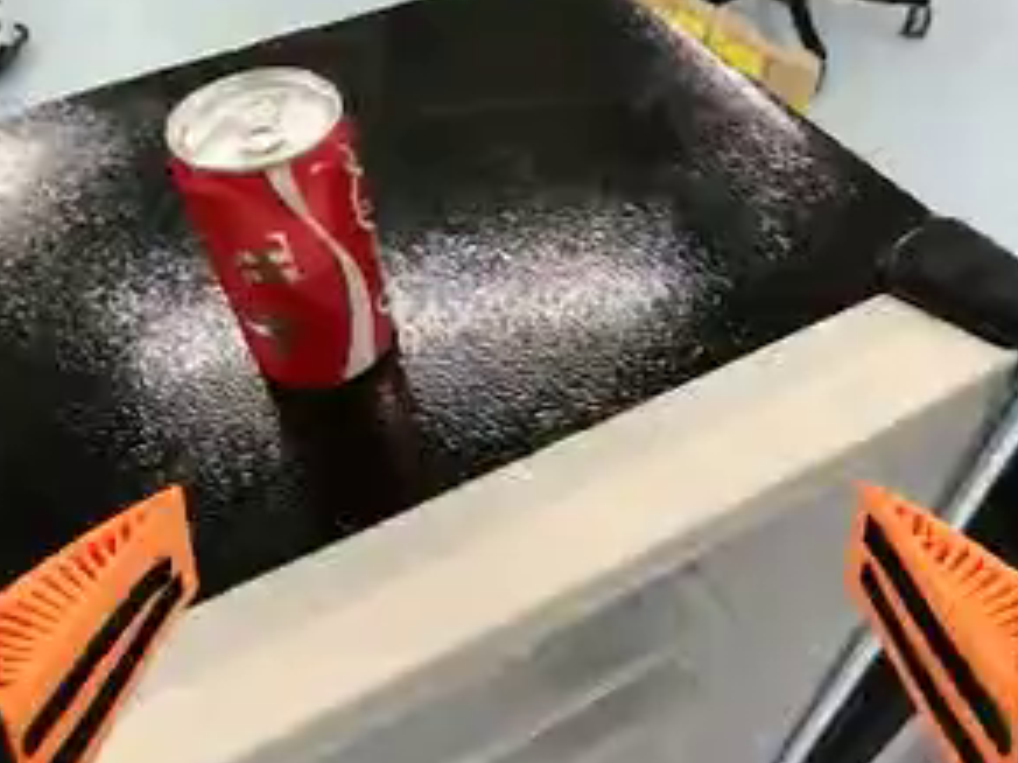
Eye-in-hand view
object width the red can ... 53 mm.
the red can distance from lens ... 242 mm.
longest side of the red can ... 110 mm.
